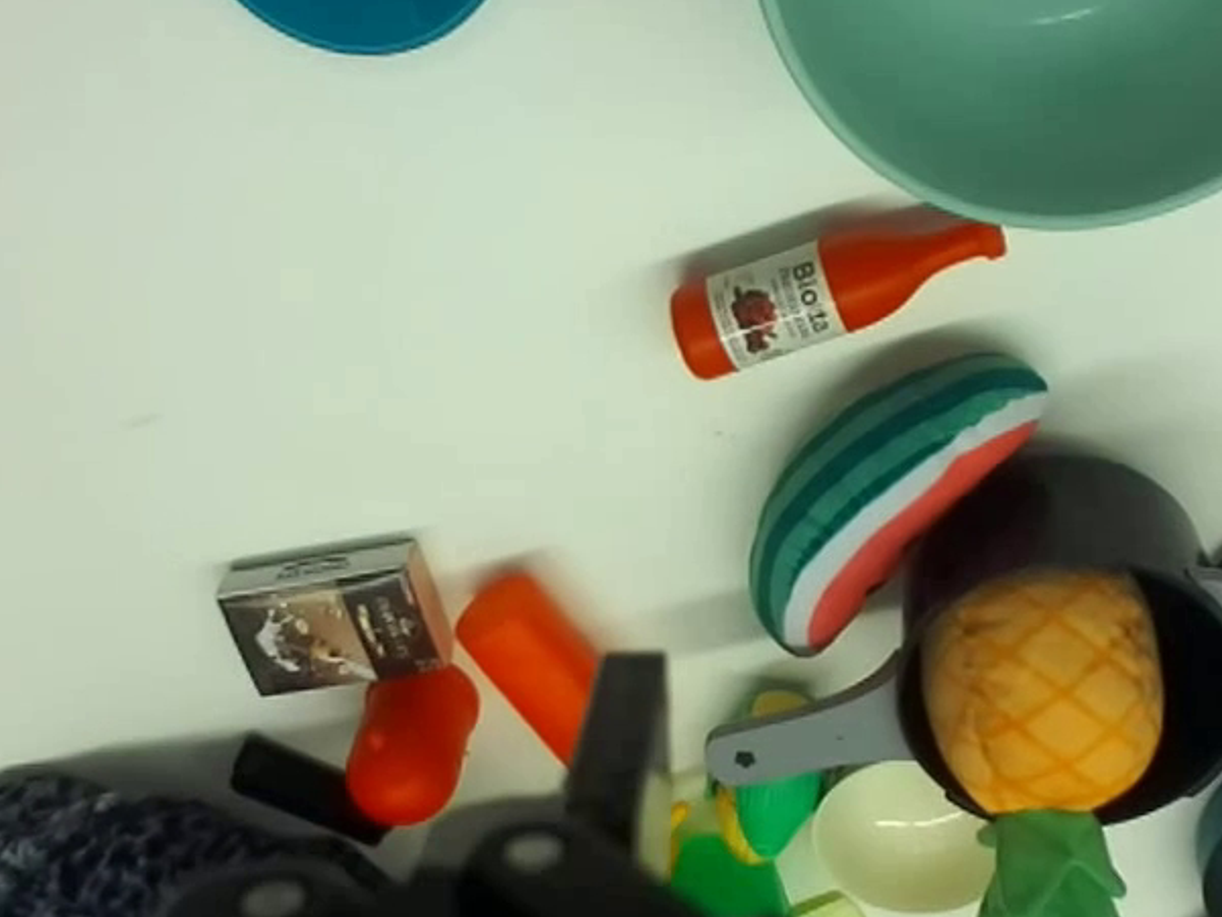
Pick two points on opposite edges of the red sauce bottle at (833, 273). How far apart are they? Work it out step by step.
True span ≈ 3.3 cm
Edge pixels: (819, 233), (854, 331)
Span in pixels = √((854 − 819)² + (331 − 233)²) = 104 px
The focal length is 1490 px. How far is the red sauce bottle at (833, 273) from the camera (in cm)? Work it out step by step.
Depth = focal length × true span ÷ span in pixels = 1490 × 3.3 ÷ 104 = 47.3 cm
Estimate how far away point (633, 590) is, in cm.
57.2
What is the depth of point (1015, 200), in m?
0.408
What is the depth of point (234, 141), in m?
0.479
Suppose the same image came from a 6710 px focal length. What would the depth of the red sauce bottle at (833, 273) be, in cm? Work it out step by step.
Depth = focal length × true span ÷ span in pixels = 6710 × 3.3 ÷ 104 = 212.9 cm
